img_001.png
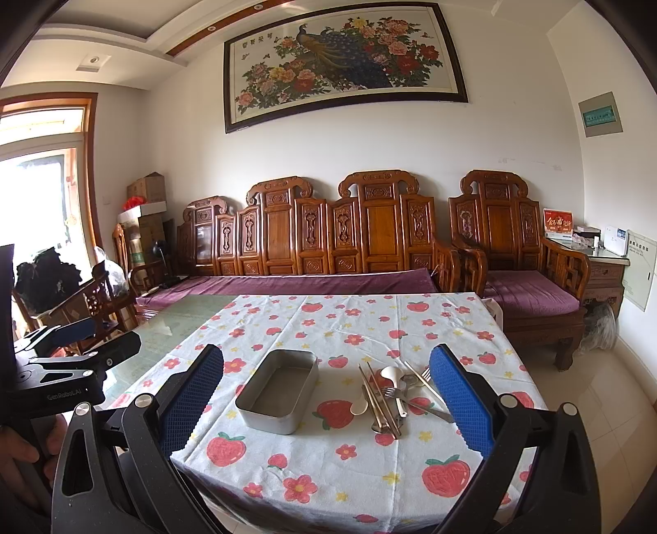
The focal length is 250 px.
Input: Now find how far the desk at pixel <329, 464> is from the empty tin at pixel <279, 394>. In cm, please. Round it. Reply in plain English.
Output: Just about 21 cm.
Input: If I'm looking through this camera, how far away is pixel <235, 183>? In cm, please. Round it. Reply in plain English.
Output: Pixel <235, 183> sits about 180 cm away.
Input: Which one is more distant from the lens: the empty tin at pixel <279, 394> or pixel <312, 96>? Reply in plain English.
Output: I think pixel <312, 96>.
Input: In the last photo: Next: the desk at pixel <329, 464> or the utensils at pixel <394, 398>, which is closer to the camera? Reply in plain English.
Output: Looks like the desk.
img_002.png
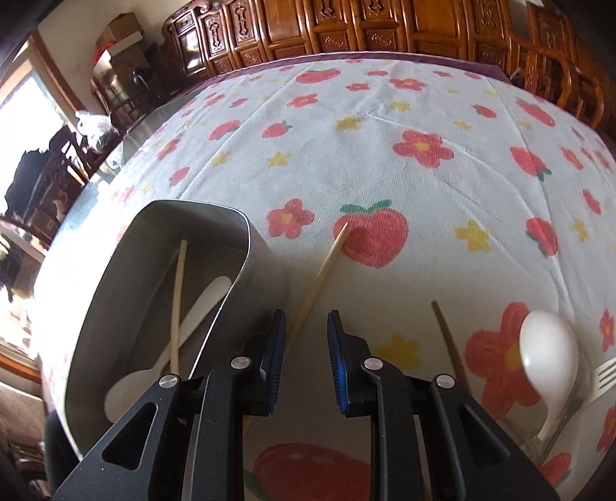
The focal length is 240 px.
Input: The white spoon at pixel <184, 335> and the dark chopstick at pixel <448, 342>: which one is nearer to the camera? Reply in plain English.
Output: The dark chopstick sits closer.
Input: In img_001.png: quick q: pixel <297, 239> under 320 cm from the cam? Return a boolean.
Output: true
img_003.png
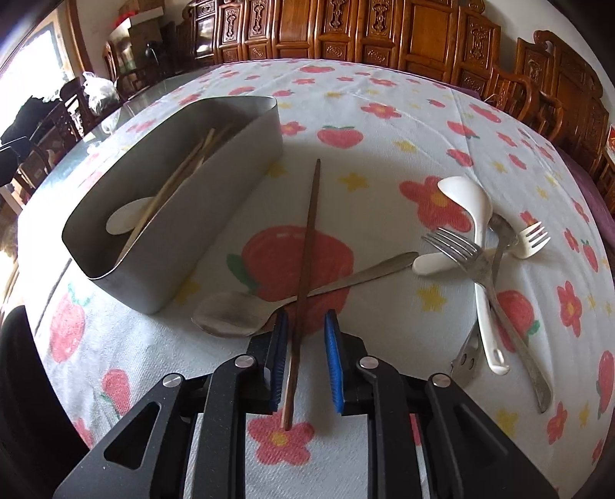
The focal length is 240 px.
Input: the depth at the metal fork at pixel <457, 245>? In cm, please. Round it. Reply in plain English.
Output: About 14 cm from the camera.
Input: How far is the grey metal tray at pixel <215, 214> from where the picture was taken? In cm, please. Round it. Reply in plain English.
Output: About 15 cm.
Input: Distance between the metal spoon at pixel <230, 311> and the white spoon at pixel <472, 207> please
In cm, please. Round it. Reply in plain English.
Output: Roughly 18 cm in a straight line.
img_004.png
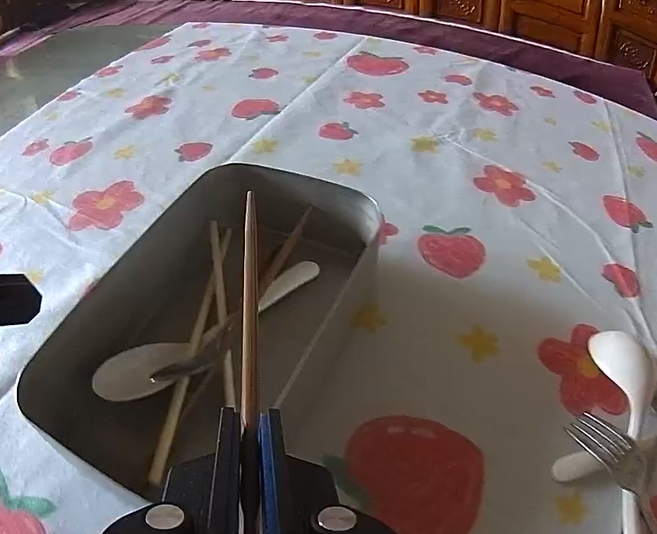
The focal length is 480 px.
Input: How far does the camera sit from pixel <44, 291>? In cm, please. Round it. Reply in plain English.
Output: About 30 cm from the camera.
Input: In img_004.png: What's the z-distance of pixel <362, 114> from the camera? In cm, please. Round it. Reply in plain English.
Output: About 47 cm from the camera.
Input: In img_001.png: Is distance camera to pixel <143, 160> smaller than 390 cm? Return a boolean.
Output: true
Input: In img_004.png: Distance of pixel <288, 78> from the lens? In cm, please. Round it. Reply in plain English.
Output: Somewhere near 54 cm.
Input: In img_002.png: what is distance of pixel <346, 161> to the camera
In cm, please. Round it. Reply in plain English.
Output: The camera is 19 cm from pixel <346, 161>.
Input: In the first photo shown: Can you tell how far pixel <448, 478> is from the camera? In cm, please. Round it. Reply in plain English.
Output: 26 cm or so.
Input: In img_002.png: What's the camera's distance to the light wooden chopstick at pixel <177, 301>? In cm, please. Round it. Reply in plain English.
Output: Looks like 15 cm.
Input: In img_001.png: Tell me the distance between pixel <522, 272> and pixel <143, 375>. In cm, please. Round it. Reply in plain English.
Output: approx 194 cm
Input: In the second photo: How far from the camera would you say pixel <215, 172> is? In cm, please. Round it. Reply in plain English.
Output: I'd say 23 cm.
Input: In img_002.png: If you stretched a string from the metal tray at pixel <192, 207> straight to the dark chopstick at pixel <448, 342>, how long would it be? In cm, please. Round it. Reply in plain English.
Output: The distance is about 17 cm.
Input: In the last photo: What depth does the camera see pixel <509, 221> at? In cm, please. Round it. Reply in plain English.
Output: Its depth is about 36 cm.
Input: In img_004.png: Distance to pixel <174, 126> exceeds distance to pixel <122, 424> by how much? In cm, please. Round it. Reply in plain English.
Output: Just about 23 cm.
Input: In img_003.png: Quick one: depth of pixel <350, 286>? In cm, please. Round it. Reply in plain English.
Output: It's about 14 cm away.
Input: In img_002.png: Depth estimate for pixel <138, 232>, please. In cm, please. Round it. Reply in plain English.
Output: I'd estimate 15 cm.
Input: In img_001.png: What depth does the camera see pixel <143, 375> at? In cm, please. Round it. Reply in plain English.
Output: It's 56 cm away.
